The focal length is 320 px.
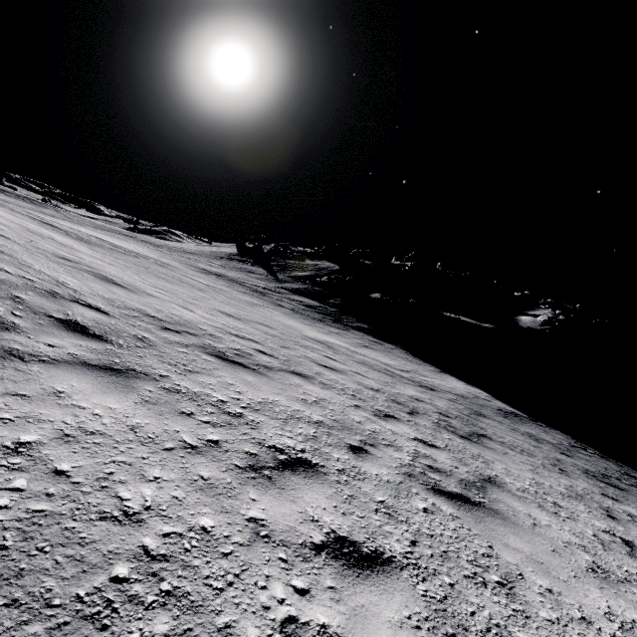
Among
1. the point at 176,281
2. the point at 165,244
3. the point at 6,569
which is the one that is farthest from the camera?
the point at 165,244

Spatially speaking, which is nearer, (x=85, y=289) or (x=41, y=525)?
(x=41, y=525)

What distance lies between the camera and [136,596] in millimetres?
1434

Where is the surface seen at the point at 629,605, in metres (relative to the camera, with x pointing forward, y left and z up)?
(3.21, -3.14, -2.89)

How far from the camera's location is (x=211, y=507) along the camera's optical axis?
214cm

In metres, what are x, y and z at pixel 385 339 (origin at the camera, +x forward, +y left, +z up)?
(24.19, -5.10, -1.63)

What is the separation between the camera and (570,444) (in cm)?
1417

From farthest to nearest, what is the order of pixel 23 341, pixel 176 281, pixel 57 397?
1. pixel 176 281
2. pixel 23 341
3. pixel 57 397

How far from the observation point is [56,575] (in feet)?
4.50

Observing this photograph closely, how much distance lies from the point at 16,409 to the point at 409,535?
3245 millimetres

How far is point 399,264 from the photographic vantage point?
169 ft

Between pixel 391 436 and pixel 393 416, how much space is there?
62.1 inches

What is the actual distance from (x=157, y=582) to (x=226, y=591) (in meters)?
0.34

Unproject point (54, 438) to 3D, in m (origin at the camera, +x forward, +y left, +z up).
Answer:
(2.11, 1.75, -0.80)

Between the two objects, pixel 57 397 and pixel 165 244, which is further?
pixel 165 244

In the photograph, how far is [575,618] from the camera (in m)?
2.65

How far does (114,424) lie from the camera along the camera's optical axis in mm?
2547

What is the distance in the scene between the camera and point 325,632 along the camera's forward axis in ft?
5.42

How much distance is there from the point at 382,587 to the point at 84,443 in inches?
88.1

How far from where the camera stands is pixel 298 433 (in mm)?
3986

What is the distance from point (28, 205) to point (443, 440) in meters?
46.8

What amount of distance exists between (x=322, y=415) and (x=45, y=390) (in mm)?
3515

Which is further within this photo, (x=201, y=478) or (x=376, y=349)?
(x=376, y=349)
